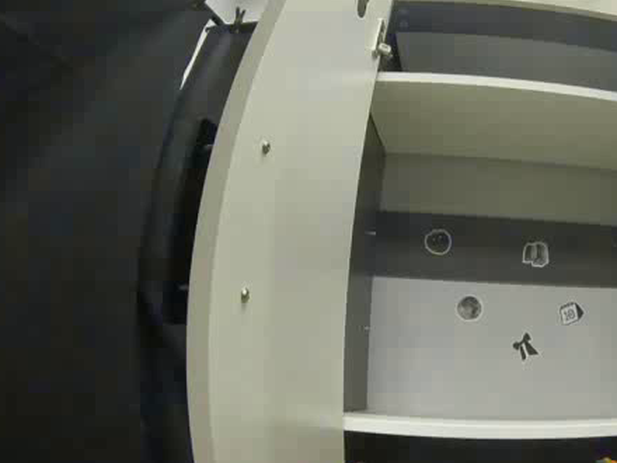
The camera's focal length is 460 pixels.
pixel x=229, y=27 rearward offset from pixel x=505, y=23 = 62 cm
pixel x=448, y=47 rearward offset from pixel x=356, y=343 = 10 cm
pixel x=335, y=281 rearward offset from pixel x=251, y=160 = 17 cm
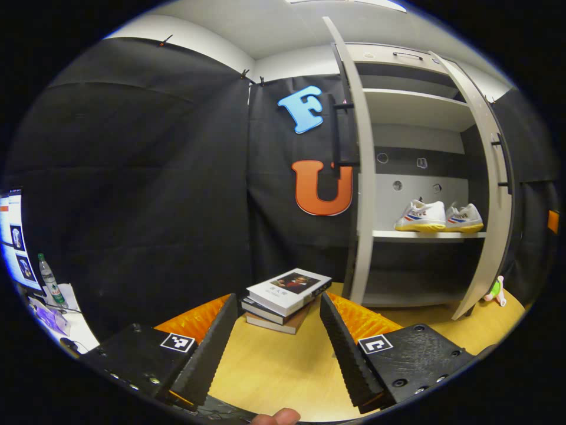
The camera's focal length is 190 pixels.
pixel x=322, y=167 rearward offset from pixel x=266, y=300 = 33 cm
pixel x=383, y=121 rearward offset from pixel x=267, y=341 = 6 cm
